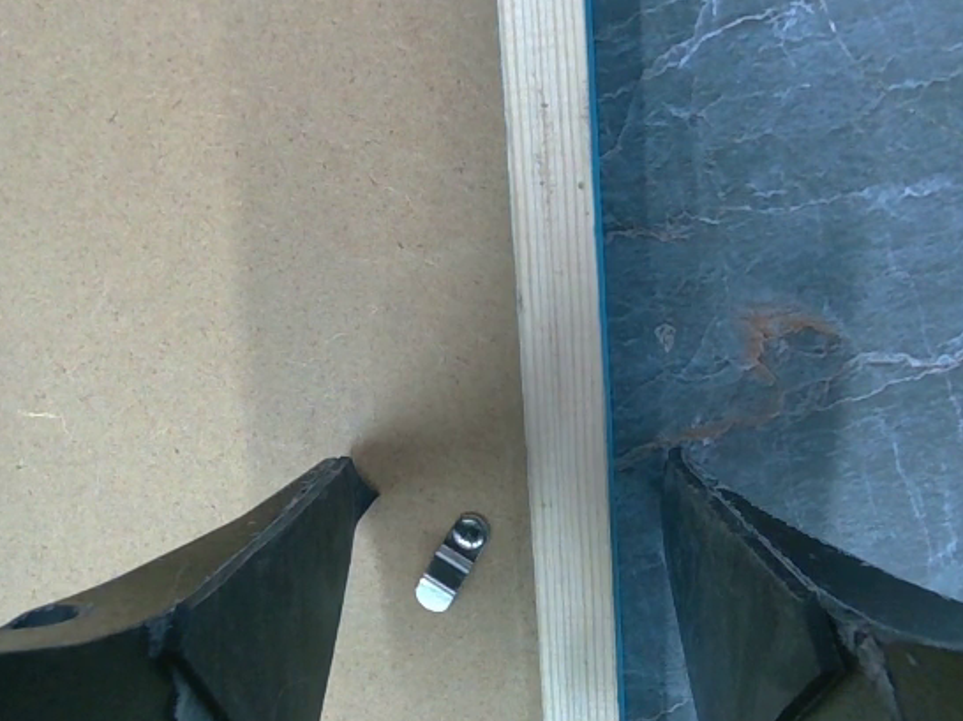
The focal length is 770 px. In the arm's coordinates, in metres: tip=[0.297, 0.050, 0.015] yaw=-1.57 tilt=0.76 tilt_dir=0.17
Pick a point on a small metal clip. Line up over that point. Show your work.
Small metal clip: pixel (447, 561)
Going straight down, the gripper lands at: (510, 466)
Gap right in the image: about -0.013 m
Gap up in the image: about -0.020 m
Image right, in the arm's axes = (cos(yaw), sin(yaw)) = (cos(-1.57), sin(-1.57)) = (0.001, -1.000)
Image up, in the arm's axes = (-sin(yaw), cos(yaw)) = (1.000, 0.001)
Move = gap right * image right + gap up * image up = -0.013 * (0.001, -1.000) + (-0.020) * (1.000, 0.001) = (-0.020, 0.013) m
Goal = tip + move = (0.297, 0.050) + (-0.020, 0.013) = (0.277, 0.063) m
Distance to move = sqrt((-0.020)^2 + 0.013^2) = 0.024 m
Lined up before the move (within 0.02 m)? 0.024 >= 0.02, so no
